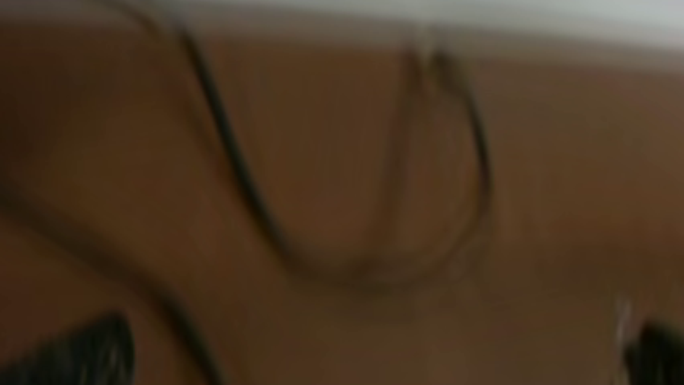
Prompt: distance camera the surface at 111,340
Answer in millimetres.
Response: 93 mm.

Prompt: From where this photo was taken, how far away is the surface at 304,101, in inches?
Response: I'd estimate 11.9 in.

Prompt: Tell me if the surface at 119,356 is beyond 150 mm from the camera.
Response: no

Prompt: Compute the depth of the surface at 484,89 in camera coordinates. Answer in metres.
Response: Somewhere near 0.334 m.

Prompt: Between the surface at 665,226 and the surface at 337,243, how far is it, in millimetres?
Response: Best guess: 217 mm.

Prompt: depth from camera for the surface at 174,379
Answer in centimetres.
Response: Approximately 23.2 cm.

